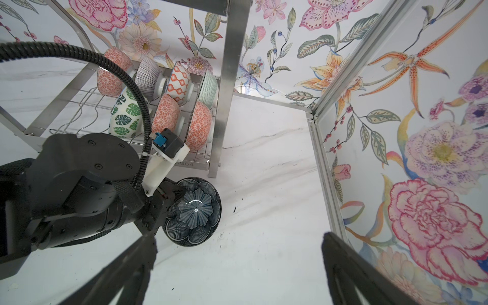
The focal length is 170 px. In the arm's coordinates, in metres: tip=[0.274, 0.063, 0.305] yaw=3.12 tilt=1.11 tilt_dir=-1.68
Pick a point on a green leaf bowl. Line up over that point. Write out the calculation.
Green leaf bowl: pixel (124, 116)
Spot straight below the gripper: (208, 267)
Gap right in the picture ≈ -0.191 m
Gap up in the picture ≈ 0.224 m
Picture right, in the arm's axes = (cos(yaw), sin(yaw)) = (cos(3.12), sin(3.12)) = (-1.000, 0.022)
Picture up, in the arm's axes = (-sin(yaw), cos(yaw)) = (-0.022, -1.000)
Move = gap right * picture right + gap up * picture up = -0.191 * (-1.000, 0.022) + 0.224 * (-0.022, -1.000) = (0.186, -0.228) m
Goal = tip + move = (0.274, 0.063) + (0.186, -0.228) = (0.460, -0.165) m
Distance to move = sqrt(0.186^2 + (-0.228)^2) = 0.294 m
Already lined up (within 0.02 m)? 0.294 >= 0.02, so no
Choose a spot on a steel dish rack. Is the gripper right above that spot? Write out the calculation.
Steel dish rack: pixel (227, 79)
Spot straight below the gripper: (208, 267)
Gap right in the picture ≈ -0.007 m (measured in the arm's xy plane; from this camera angle, the point appears right of the landing spot)
Gap up in the picture ≈ 0.176 m
Picture right, in the arm's axes = (cos(yaw), sin(yaw)) = (cos(3.12), sin(3.12)) = (-1.000, 0.022)
Picture up, in the arm's axes = (-sin(yaw), cos(yaw)) = (-0.022, -1.000)
Move = gap right * picture right + gap up * picture up = -0.007 * (-1.000, 0.022) + 0.176 * (-0.022, -1.000) = (0.003, -0.176) m
Goal = tip + move = (0.274, 0.063) + (0.003, -0.176) = (0.277, -0.113) m
Distance to move = sqrt(0.003^2 + (-0.176)^2) = 0.176 m
Lined up (within 0.02 m)? 0.176 >= 0.02, so no
